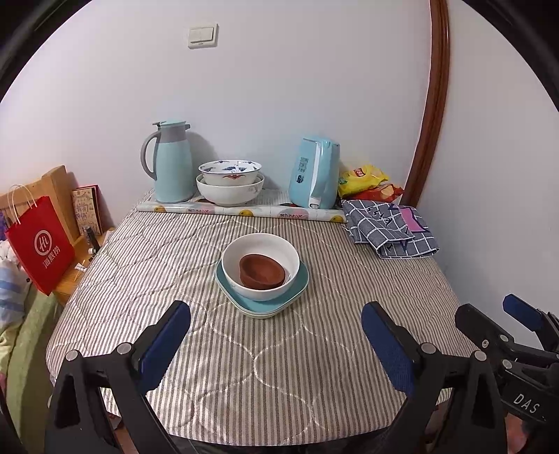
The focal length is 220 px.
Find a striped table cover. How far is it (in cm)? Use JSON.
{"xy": [216, 349], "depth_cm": 28.0}
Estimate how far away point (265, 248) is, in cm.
37.3
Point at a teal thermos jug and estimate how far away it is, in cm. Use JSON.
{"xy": [171, 164], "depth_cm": 51.6}
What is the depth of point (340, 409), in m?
0.22
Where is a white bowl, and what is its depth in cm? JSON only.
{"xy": [260, 244], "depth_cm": 37.4}
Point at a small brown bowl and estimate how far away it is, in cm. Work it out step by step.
Position in the image: (261, 271)
Edge pixels: (239, 272), (285, 272)
Size in pixels = 285 − 239 = 46 px
Physical size ≈ 7.3 cm
Distance = focal length × physical size ÷ size in pixels = 220 × 7.3 ÷ 46 = 34.9 cm
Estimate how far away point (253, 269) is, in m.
0.34
